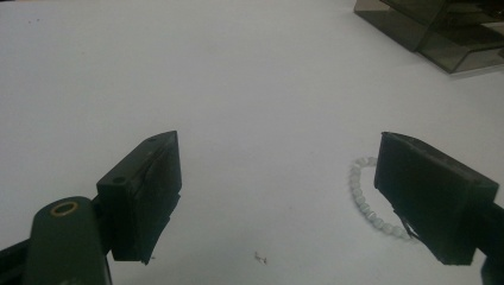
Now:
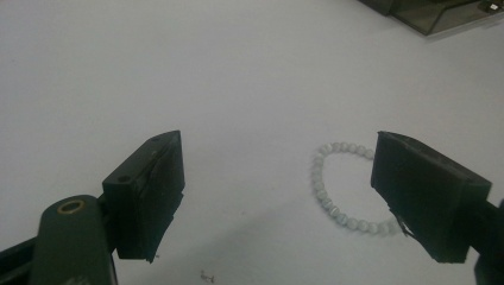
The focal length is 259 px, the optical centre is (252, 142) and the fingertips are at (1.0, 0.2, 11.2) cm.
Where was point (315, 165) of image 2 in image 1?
[353, 174]
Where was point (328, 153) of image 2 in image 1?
[364, 166]
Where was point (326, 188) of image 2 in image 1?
[364, 194]
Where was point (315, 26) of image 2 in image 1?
[348, 53]
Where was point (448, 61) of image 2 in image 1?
[470, 98]
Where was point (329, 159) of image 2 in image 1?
[365, 171]
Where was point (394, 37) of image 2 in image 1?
[419, 71]
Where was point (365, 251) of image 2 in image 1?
[399, 253]
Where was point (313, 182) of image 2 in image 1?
[351, 188]
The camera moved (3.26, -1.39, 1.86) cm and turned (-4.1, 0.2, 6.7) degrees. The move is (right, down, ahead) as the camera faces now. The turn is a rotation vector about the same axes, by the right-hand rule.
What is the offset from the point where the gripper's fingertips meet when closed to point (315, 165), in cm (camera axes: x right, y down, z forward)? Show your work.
Same point in image 1: (353, 174)
Lens distortion: small
Without the rotation = (353, 174) rotated by (4.1, -0.2, -6.7) degrees = (353, 143)
Disparity in x = 353 - 315 = 38 px
Pixels from centre = 353 - 252 = 101 px
Depth = (focal length · move right - pixels from centre · move ahead) / disparity = (259 · 3.26 - 101 · 1.86) / 38 = (844.34 - 187.86) / 38 = 656.48 / 38 = 17.3 cm
Right of the camera = (x - centre x) · depth / focal length = (315 - 252) · 17.3 / 259 = 4.2 cm
Down from the camera = (y - centre y) · depth / focal length = (165 - 142) · 17.3 / 259 = 1.5 cm
Offset = (right, down, depth) - fingertips = (4.2, 1.5, 17.3) - (1.0, 0.2, 11.2) = (3.2, 1.3, 6.1) cm
Between the fingers? no
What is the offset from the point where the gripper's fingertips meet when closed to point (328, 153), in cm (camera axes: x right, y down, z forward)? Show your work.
Same point in image 1: (364, 166)
Lens distortion: small
Without the rotation = (364, 166) rotated by (4.1, -0.2, -6.7) degrees = (364, 134)
Disparity in x = 364 - 328 = 36 px
Pixels from centre = 364 - 252 = 112 px
Depth = (focal length · move right - pixels from centre · move ahead) / disparity = (259 · 3.26 - 112 · 1.86) / 36 = (844.34 - 208.32) / 36 = 636.02 / 36 = 17.7 cm
Right of the camera = (x - centre x) · depth / focal length = (328 - 252) · 17.7 / 259 = 5.2 cm
Down from the camera = (y - centre y) · depth / focal length = (153 - 142) · 17.7 / 259 = 0.8 cm
Offset = (right, down, depth) - fingertips = (5.2, 0.8, 17.7) - (1.0, 0.2, 11.2) = (4.2, 0.6, 6.5) cm
Between the fingers? no
